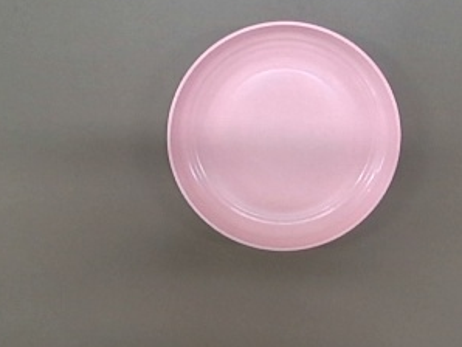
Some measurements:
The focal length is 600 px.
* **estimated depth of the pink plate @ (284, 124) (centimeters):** 53
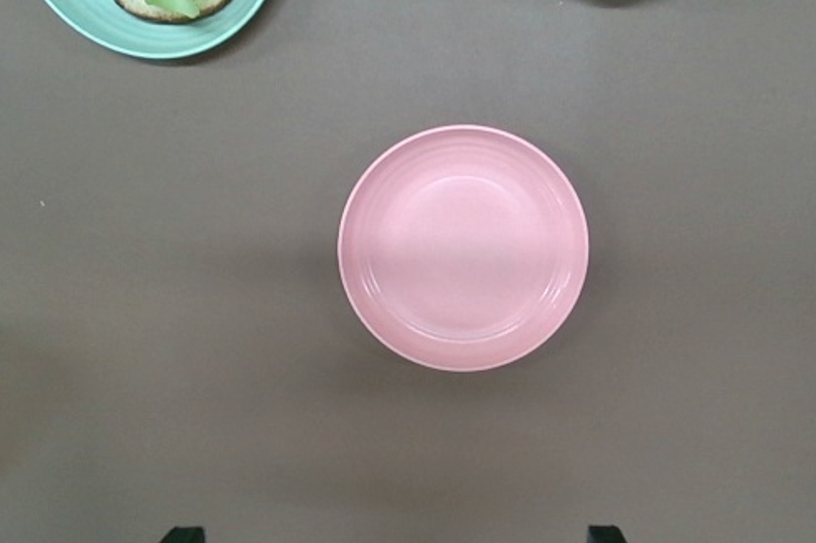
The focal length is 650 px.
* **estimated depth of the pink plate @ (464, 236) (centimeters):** 53
